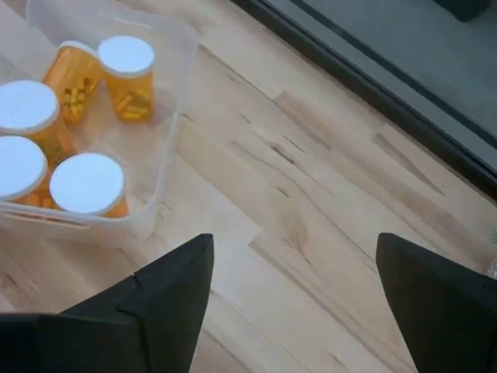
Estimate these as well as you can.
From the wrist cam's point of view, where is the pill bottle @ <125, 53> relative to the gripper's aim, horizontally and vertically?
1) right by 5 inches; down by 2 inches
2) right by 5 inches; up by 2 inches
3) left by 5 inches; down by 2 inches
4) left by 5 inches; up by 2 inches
4) left by 5 inches; up by 2 inches
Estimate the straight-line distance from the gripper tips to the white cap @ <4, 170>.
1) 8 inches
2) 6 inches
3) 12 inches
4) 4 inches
1) 8 inches
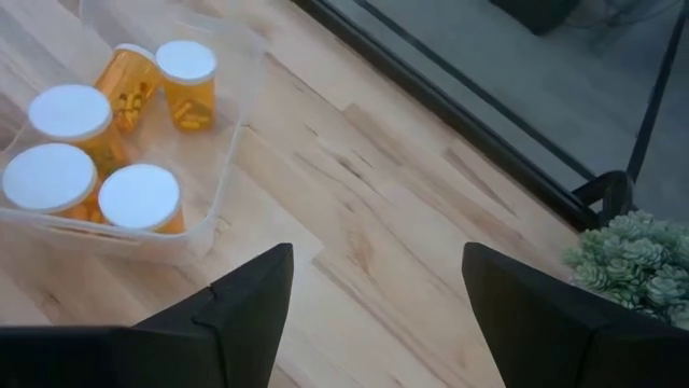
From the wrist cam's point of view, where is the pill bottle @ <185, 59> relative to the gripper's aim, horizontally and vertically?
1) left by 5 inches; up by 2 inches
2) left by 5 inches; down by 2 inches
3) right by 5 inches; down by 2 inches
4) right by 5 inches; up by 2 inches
1) left by 5 inches; up by 2 inches
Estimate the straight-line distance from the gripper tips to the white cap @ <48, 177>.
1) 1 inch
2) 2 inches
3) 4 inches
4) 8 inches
4) 8 inches
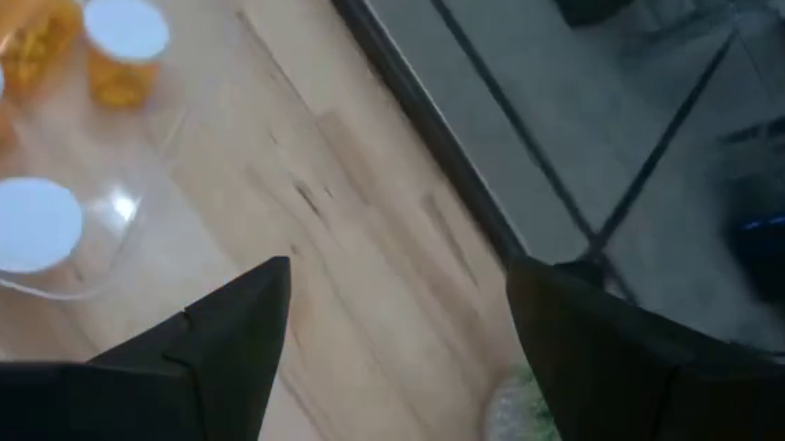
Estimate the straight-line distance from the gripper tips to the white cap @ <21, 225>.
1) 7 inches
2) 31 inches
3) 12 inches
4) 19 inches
1) 7 inches
